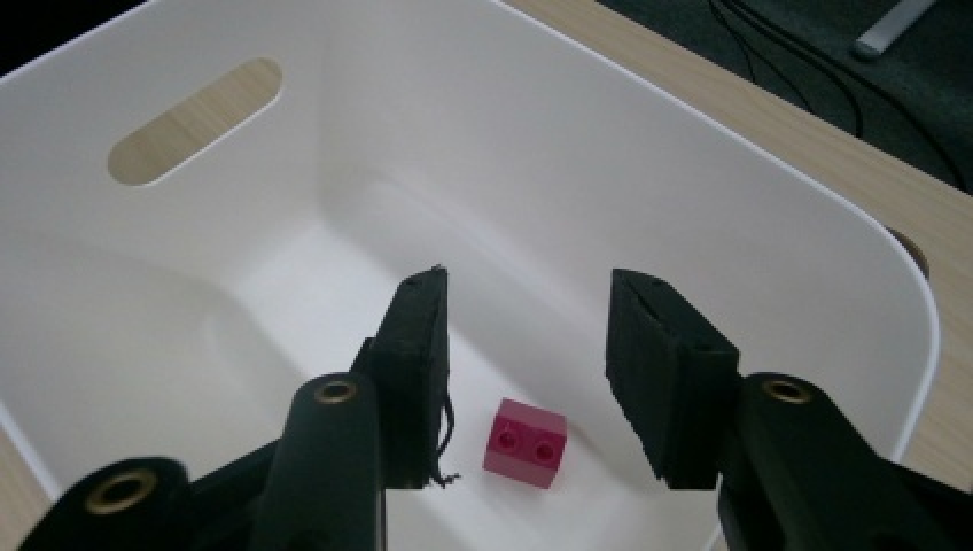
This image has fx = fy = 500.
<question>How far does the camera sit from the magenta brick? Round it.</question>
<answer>0.22 m</answer>
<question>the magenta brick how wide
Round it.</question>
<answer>0.03 m</answer>
